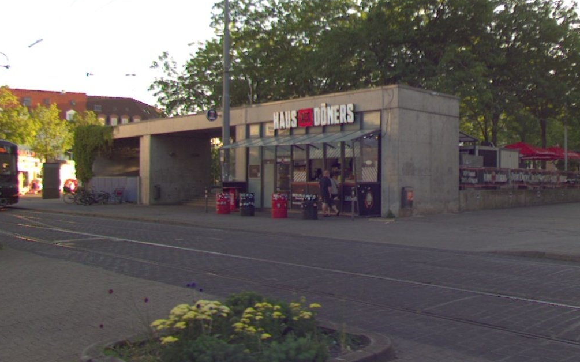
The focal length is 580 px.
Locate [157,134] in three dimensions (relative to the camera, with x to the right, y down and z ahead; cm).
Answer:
(-727, -259, 3361)

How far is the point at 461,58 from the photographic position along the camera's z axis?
26.1 metres

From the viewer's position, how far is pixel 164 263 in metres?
10.2

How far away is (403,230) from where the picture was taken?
1554 cm

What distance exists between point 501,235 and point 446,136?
8.94 metres

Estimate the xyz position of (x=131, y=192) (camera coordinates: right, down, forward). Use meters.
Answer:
(-9.33, 0.63, 36.16)

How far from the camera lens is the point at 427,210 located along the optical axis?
21353 millimetres

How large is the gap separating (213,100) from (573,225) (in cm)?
2929

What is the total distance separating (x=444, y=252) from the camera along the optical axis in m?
11.1

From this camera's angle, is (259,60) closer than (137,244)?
No

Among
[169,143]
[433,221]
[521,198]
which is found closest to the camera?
[433,221]

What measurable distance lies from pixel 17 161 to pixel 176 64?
1482 centimetres

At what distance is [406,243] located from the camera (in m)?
12.8

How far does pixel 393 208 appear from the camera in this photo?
20.4 m

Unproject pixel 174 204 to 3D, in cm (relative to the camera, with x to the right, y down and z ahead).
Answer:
(-666, 132, 3525)

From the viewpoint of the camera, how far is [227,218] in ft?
74.7

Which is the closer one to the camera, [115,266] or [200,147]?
[115,266]

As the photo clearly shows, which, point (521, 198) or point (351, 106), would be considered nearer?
point (351, 106)

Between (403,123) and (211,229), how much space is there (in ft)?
25.5

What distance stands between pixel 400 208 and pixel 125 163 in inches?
1055

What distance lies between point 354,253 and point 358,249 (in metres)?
0.69

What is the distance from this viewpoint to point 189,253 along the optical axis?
37.7 ft

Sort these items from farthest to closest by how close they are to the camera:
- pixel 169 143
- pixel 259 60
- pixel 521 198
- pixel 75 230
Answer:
pixel 169 143, pixel 259 60, pixel 521 198, pixel 75 230
